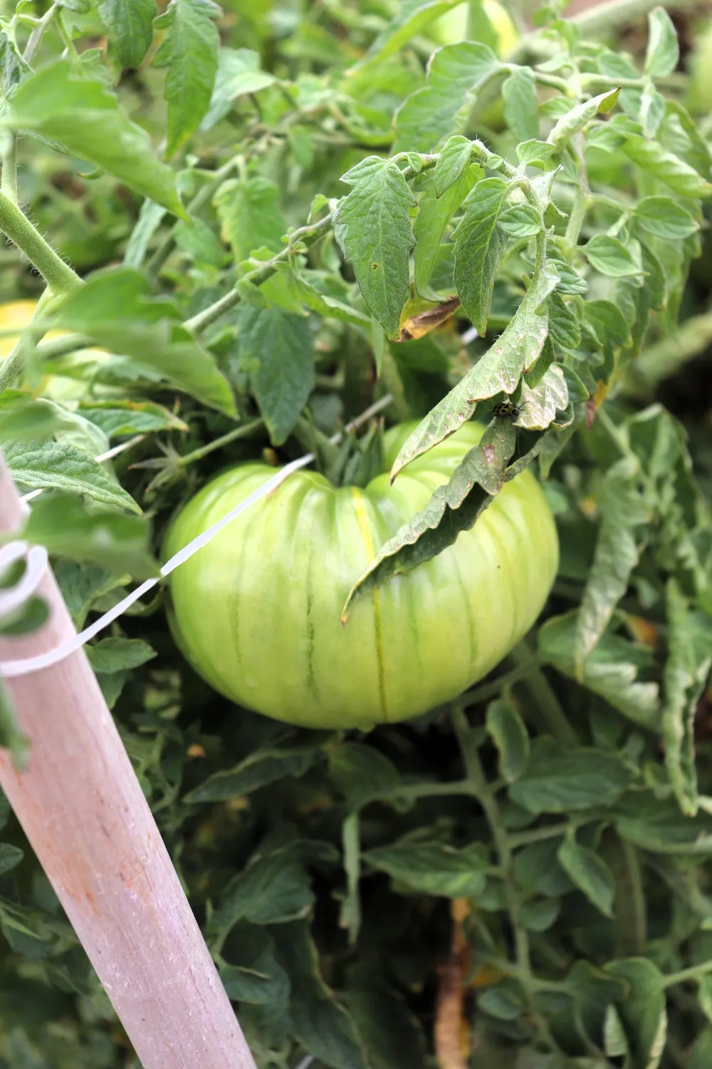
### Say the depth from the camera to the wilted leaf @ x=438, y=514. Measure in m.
0.344

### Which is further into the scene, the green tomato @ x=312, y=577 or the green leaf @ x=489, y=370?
green tomato

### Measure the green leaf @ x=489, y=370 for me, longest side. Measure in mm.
63

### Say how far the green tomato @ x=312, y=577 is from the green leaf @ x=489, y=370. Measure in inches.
3.3

